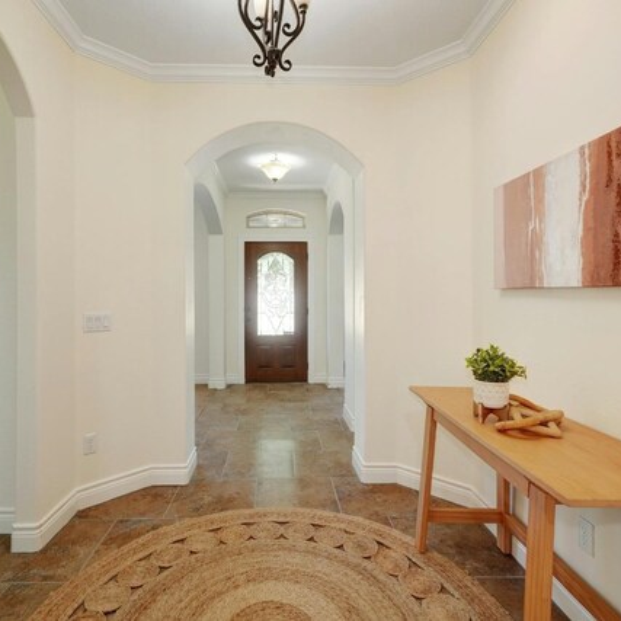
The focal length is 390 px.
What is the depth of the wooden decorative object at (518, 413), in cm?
145.3
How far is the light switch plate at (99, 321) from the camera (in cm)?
252.1
